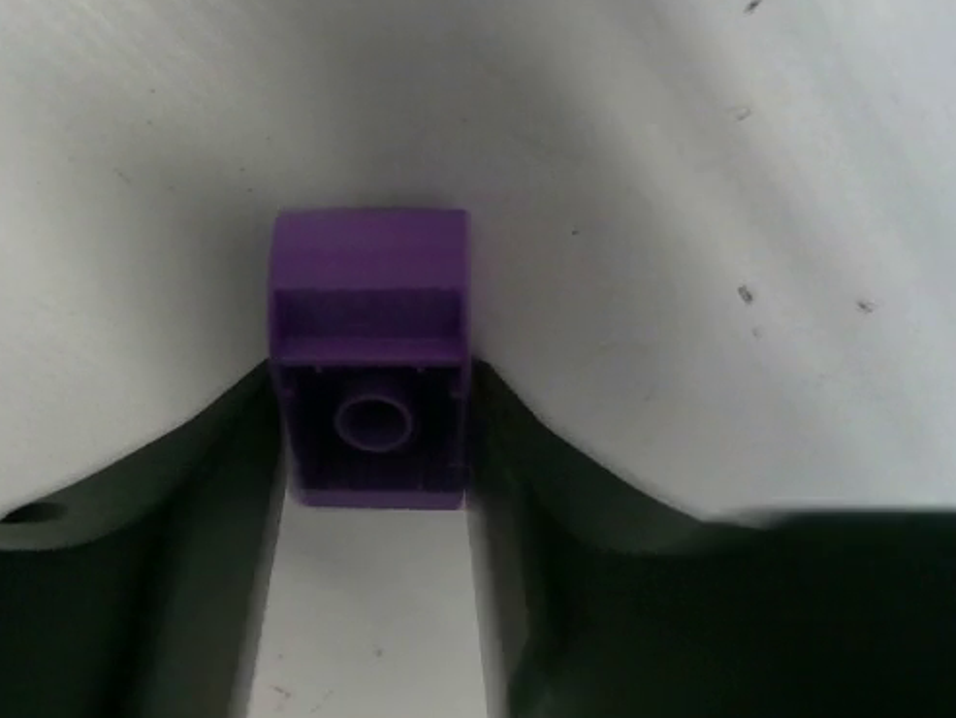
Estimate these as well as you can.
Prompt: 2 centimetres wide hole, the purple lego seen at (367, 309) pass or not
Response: nope

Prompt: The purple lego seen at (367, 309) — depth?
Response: I'd estimate 0.12 metres.

